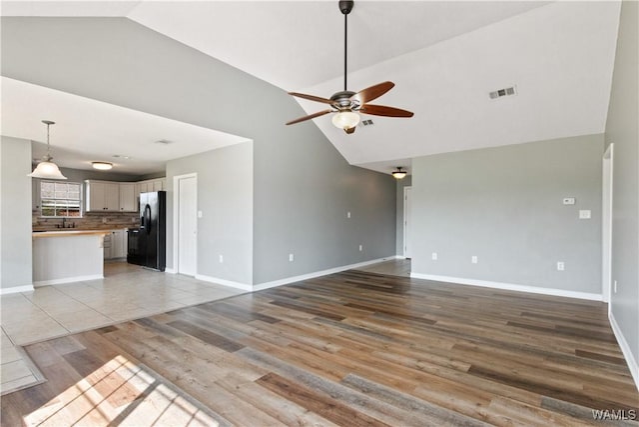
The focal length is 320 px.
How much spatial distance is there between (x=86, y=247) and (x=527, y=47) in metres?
7.59

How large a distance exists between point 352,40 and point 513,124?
2.93 m

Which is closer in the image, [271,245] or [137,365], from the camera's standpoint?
[137,365]

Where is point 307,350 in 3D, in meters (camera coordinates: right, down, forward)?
(-0.11, 1.24, 2.89)

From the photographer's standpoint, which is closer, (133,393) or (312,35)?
(133,393)

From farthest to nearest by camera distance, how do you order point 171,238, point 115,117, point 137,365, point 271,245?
point 171,238 → point 271,245 → point 115,117 → point 137,365

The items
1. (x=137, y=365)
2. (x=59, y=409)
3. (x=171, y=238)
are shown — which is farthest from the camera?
(x=171, y=238)

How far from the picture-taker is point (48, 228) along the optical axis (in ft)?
22.6

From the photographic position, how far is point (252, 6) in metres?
3.21

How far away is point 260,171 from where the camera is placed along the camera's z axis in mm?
5234

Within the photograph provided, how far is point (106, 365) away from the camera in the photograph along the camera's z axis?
102 inches

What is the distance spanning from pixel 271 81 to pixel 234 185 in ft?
5.85

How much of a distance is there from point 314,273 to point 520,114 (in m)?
4.36

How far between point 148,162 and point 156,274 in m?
2.55

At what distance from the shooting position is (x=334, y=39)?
12.3ft

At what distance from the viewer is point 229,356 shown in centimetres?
276

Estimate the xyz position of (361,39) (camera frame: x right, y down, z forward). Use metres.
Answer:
(0.50, -2.03, 3.72)

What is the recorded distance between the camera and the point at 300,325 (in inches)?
140

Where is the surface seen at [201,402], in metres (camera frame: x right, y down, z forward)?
(-0.77, 1.24, 2.08)

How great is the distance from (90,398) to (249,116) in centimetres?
401

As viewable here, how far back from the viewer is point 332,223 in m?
6.77

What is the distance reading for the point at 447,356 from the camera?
2.79 metres

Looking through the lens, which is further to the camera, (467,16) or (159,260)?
(159,260)
